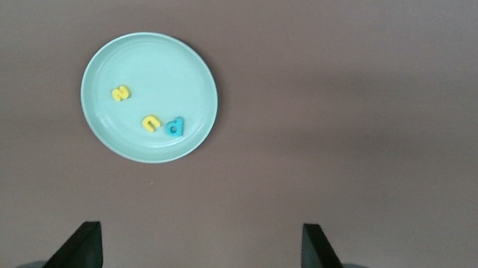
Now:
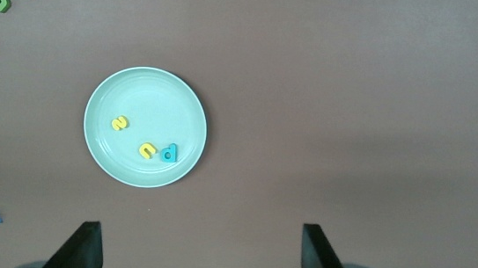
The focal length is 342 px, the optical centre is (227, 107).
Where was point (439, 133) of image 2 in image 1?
[466, 114]
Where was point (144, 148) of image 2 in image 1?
[148, 120]
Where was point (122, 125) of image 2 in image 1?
[124, 95]
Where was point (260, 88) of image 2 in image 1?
[278, 59]
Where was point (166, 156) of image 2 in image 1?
[172, 130]
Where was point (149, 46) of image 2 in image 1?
[154, 6]
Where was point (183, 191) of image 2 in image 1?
[189, 166]
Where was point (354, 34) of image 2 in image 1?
[388, 3]
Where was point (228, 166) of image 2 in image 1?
[238, 142]
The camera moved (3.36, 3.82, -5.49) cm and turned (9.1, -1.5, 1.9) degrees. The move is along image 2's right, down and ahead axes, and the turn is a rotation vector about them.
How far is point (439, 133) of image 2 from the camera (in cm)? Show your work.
Same point in image 1: (466, 114)
Lens distortion: small
With the camera's turn undone = (466, 114) rotated by (-9.1, 1.5, -1.9) degrees = (484, 161)
Shift in x = 484 - 439 = 45 px
Pixels from centre = 484 - 227 = 257 px
Depth = (focal length · move right - pixels from centre · move ahead) / shift = (342 · 3.36 - 257 · (-5.49)) / 45 = (1149.12 - (-1410.93)) / 45 = 2560.05 / 45 = 56.9 cm
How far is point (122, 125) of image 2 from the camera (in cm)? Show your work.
Same point in image 1: (124, 95)
Lens distortion: small
With the camera's turn undone = (124, 95) rotated by (-9.1, 1.5, -1.9) degrees = (134, 153)
Shift in y = 153 - 125 = 28 px
Pixels from centre = 153 - 107 = 46 px
Depth = (focal length · move down - pixels from centre · move ahead) / shift = (342 · 3.82 - 46 · (-5.49)) / 28 = (1306.44 - (-252.54)) / 28 = 1558.98 / 28 = 55.7 cm
